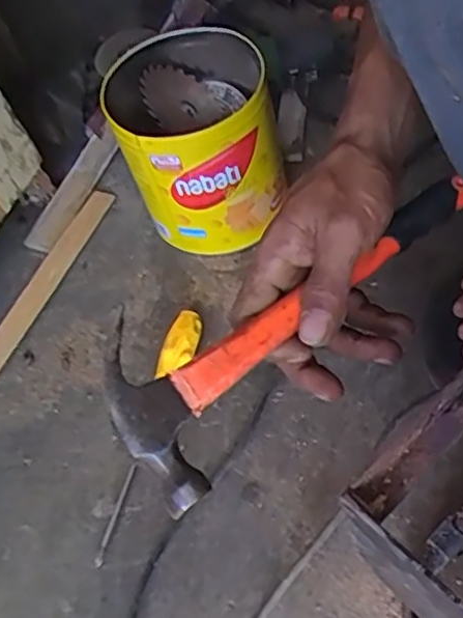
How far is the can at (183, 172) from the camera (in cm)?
64.3
